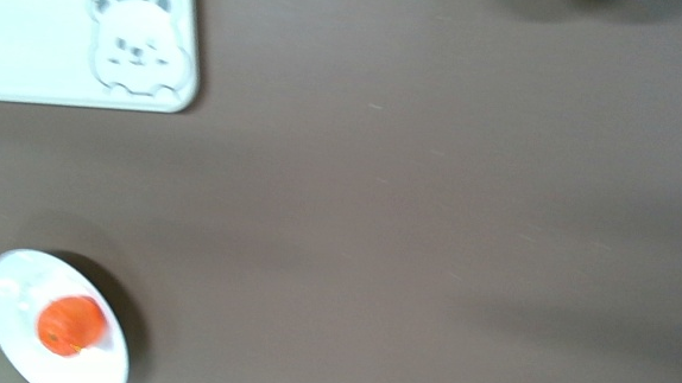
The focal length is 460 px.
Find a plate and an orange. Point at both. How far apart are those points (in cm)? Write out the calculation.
Plate: at (24, 280), depth ≈ 58.5 cm
Orange: at (71, 324), depth ≈ 53.4 cm
Difference across the image ≈ 10.2 cm
Depth difference = 58.5 - 53.4 = 5.1 cm
Total distance = sqrt(difference across the image^2 + depth difference^2) = sqrt(10.2^2 + 5.1^2) = 11.4 cm
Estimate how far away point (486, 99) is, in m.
0.356
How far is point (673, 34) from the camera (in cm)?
30.6
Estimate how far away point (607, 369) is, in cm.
39.5
